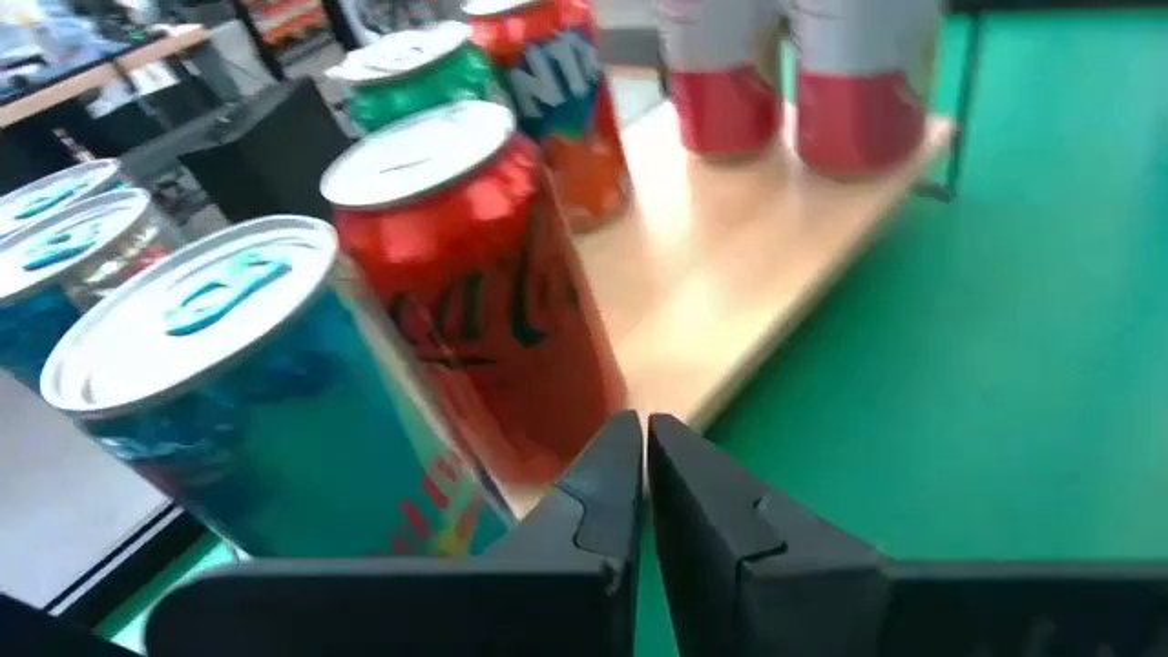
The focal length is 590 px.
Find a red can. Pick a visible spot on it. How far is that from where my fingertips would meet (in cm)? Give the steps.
Where the fingertips would meet: pixel (644, 437), depth ≈ 11.0 cm
Red can: pixel (719, 35), depth ≈ 32.0 cm
Ahead = object depth - fingertip depth = 32.0 - 11.0 = 21.0 cm
Right of the fingertips ≈ 6.1 cm
Down from the fingertips ≈ -18.2 cm
Total distance = sqrt(ahead^2 + right^2 + down^2) = sqrt(21.0^2 + 6.1^2 + (-18.2)^2) = 28.5 cm
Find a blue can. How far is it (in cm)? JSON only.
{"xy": [83, 247], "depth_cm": 14.3}
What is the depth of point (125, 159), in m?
2.204
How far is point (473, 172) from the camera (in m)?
0.148
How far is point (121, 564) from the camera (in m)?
0.294
